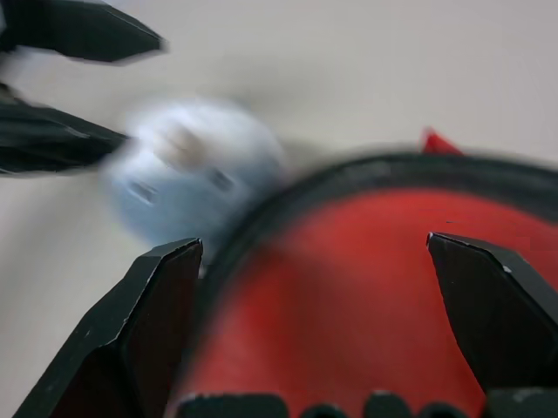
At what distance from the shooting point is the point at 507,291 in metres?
0.068

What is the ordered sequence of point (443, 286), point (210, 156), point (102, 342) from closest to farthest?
1. point (102, 342)
2. point (443, 286)
3. point (210, 156)

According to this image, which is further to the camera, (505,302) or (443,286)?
(443,286)

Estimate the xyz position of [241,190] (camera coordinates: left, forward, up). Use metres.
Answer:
(0.014, 0.139, 0.008)

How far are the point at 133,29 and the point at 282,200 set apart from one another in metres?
0.114

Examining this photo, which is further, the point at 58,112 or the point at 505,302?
the point at 58,112

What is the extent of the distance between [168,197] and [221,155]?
27mm

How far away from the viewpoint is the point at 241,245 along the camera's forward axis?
0.143 meters

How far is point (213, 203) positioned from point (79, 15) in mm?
113

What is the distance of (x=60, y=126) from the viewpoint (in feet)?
0.382

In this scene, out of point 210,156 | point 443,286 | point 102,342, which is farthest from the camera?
point 210,156

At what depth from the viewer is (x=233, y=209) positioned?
0.136 meters

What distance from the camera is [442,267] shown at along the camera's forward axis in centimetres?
9.5

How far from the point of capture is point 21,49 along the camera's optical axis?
15.4 cm

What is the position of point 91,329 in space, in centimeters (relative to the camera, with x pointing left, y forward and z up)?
(3.2, 6.0, -2.1)

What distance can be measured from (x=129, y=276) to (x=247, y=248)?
0.243 feet

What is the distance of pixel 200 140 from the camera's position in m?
0.133

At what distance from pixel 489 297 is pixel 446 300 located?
0.020 m

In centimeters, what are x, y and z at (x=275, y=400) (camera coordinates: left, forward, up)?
(0.0, 5.4, -3.0)

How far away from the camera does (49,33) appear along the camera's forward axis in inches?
6.20

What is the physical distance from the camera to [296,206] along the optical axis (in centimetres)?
15.2

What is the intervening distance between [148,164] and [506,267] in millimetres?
122

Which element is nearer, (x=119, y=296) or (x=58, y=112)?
(x=119, y=296)
